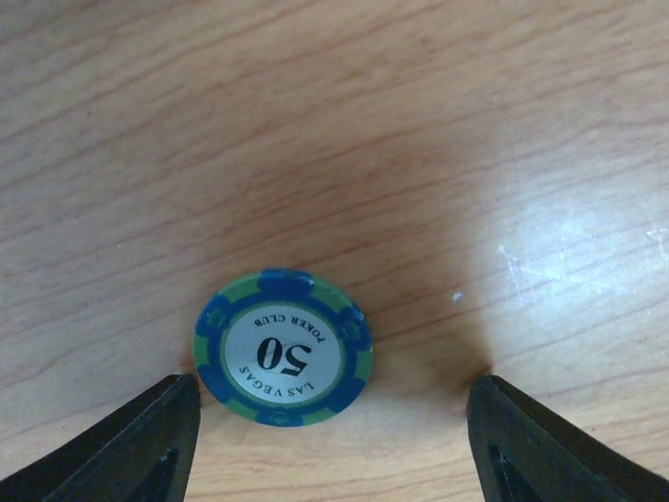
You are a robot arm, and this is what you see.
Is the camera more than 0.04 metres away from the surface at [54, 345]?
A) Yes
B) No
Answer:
A) Yes
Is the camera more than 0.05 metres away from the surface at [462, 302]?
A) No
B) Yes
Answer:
B) Yes
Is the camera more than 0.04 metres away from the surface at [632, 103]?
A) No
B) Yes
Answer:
B) Yes
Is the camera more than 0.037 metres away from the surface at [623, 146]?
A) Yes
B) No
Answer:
A) Yes
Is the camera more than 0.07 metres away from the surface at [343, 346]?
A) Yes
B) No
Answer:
A) Yes
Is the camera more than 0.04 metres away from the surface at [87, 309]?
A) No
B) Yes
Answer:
B) Yes
